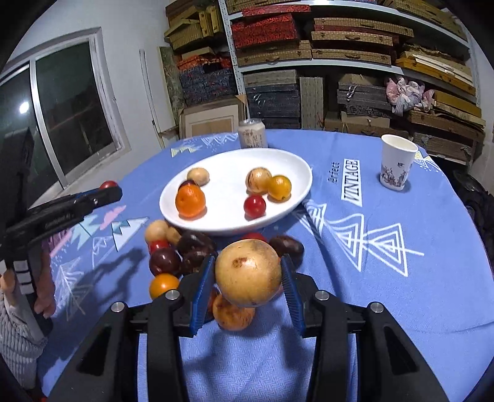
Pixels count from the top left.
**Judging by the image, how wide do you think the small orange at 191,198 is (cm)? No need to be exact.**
Looks like 5 cm.

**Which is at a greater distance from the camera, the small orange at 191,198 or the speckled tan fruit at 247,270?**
The small orange, I'd say.

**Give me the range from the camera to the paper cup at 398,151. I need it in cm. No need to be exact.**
Looks like 22 cm.

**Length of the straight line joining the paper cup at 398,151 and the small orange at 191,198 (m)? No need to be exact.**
I get 0.33 m.

